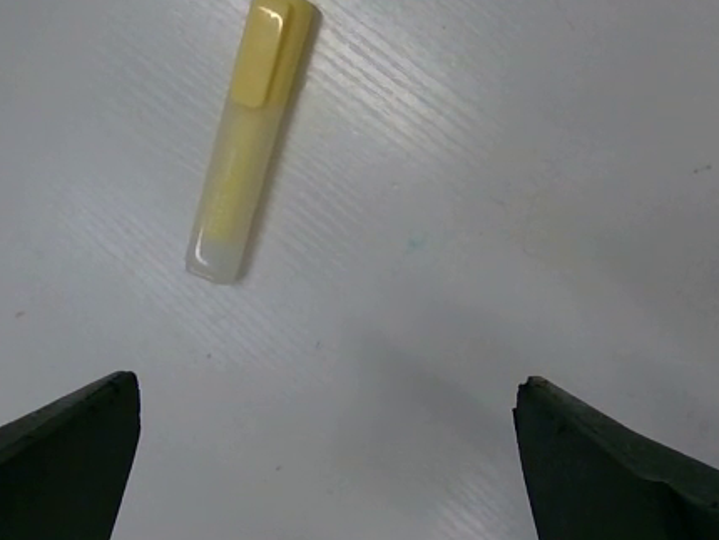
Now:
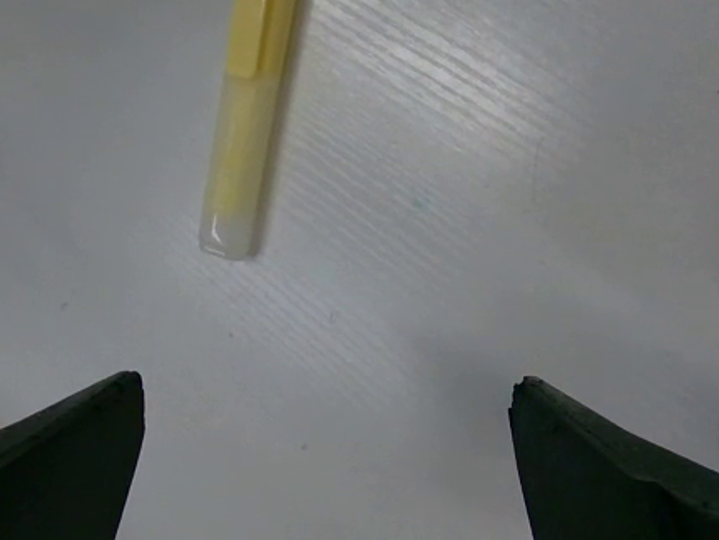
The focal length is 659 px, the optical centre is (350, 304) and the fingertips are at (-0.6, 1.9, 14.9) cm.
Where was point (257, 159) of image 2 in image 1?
[254, 187]
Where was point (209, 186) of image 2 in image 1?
[202, 209]
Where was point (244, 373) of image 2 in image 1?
[221, 394]
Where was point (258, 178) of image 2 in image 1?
[253, 205]
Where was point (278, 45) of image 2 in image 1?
[286, 78]
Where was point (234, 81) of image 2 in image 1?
[240, 108]
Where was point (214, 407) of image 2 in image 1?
[187, 426]
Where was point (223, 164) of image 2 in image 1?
[219, 190]
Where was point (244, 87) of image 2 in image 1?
[250, 116]
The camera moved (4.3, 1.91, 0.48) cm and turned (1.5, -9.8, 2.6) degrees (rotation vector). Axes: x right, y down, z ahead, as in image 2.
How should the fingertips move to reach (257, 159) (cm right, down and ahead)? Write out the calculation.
Match in image 1: (254, 187)
Lens distortion: small
Corrected for the turn = (254, 187) rotated by (-1.5, 9.8, -2.6) degrees = (363, 208)
Shift in x = 363 - 257 = 106 px
Pixels from centre = 363 - 350 = 13 px
Depth = (focal length * move right - pixels from centre * move ahead) / shift = (659 * 4.3 - 13 * 0.48) / 106 = (2833.7 - 6.24) / 106 = 2827.46 / 106 = 26.7 cm
Right of the camera = (x - centre x) * depth / focal length = (257 - 350) * 26.7 / 659 = -3.8 cm
Down from the camera = (y - centre y) * depth / focal length = (159 - 304) * 26.7 / 659 = -5.9 cm
Offset = (right, down, depth) - fingertips = (-3.8, -5.9, 26.7) - (-0.6, 1.9, 14.9) = (-3.2, -7.8, 11.8) cm
Between the fingers? no
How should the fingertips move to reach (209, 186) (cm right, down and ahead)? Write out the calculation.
Match in image 1: (202, 209)
Lens distortion: small
Corrected for the turn = (202, 209) rotated by (-1.5, 9.8, -2.6) degrees = (314, 233)
Shift in x = 314 - 209 = 105 px
Pixels from centre = 314 - 350 = -36 px
Depth = (focal length * move right - pixels from centre * move ahead) / shift = (659 * 4.3 - (-36) * 0.48) / 105 = (2833.7 - (-17.28)) / 105 = 2850.98 / 105 = 27.2 cm
Right of the camera = (x - centre x) * depth / focal length = (209 - 350) * 27.2 / 659 = -5.8 cm
Down from the camera = (y - centre y) * depth / focal length = (186 - 304) * 27.2 / 659 = -4.9 cm
Offset = (right, down, depth) - fingertips = (-5.8, -4.9, 27.2) - (-0.6, 1.9, 14.9) = (-5.2, -6.8, 12.3) cm
Between the fingers? no
